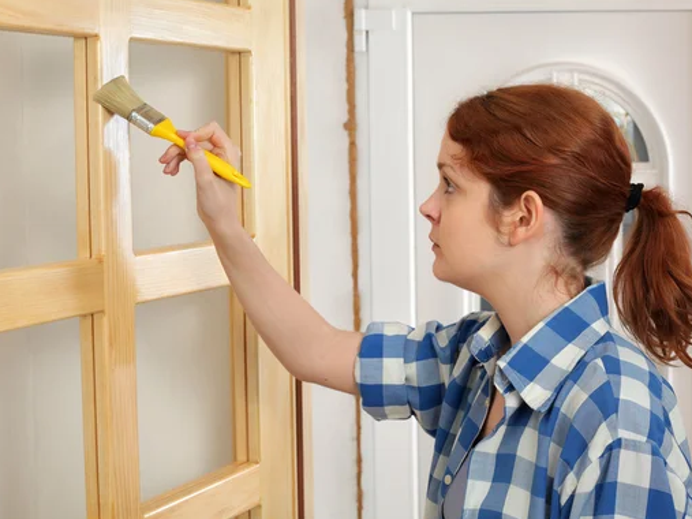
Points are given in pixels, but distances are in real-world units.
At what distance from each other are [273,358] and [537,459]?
443mm

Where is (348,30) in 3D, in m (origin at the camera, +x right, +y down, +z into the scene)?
(0.01, -0.53, 2.22)

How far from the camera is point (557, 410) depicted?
1171 mm

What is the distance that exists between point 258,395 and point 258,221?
254 millimetres

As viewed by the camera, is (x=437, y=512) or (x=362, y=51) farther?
(x=362, y=51)

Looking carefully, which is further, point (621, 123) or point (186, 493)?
point (621, 123)

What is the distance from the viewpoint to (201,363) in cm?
138

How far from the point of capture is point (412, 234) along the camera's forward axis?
2.26 meters

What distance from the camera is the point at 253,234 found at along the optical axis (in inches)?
53.7

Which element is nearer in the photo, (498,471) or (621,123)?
(498,471)

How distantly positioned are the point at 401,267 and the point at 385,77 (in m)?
0.45

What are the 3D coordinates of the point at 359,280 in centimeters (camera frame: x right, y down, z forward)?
(3, 5, 228)

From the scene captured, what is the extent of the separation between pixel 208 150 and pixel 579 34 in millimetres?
1286

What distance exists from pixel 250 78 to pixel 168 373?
16.8 inches

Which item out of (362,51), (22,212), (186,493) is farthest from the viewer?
(362,51)

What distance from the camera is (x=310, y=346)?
4.62 ft

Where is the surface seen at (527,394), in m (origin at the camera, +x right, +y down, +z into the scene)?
(0.22, 0.17, 1.18)

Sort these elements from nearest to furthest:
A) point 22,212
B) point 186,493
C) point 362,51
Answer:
point 22,212, point 186,493, point 362,51

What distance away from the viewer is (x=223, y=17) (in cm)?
128

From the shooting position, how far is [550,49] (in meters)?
2.23

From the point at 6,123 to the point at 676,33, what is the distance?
168 centimetres

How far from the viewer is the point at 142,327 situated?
1254mm

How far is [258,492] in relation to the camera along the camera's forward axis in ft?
4.60
